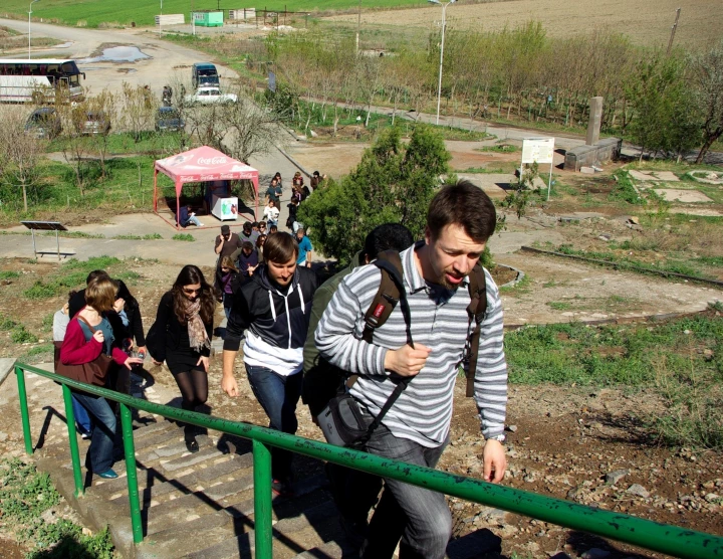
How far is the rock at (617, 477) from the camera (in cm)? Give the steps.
Edge pixels: (606, 483), (625, 468)
True size ≈ 17.6 cm
Size in pixels = √((625 - 606)² + (483 - 468)²) = 24 px
Focal length ≈ 730 px
Distance = focal length × true size / size in pixels = 730 × 17.6 / 24 = 535.3 cm
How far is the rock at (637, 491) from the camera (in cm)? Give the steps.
Edge pixels: (627, 489), (649, 495)
True size ≈ 15.8 cm
Size in pixels = √((649 - 627)² + (495 - 489)²) = 23 px
Distance = focal length × true size / size in pixels = 730 × 15.8 / 23 = 501.5 cm
